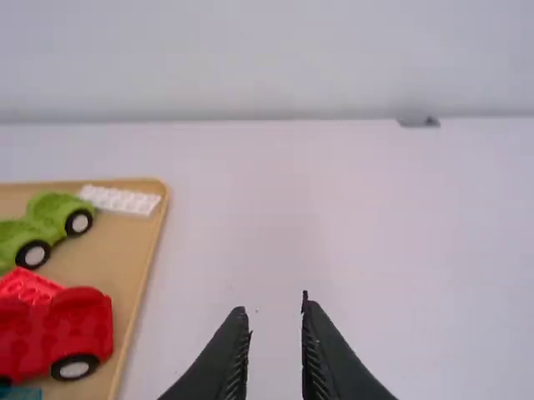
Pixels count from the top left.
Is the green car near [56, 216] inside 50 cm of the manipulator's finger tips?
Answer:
Yep.
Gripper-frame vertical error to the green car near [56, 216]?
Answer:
Down: 7.6 cm.
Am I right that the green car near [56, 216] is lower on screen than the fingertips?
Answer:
Nope.
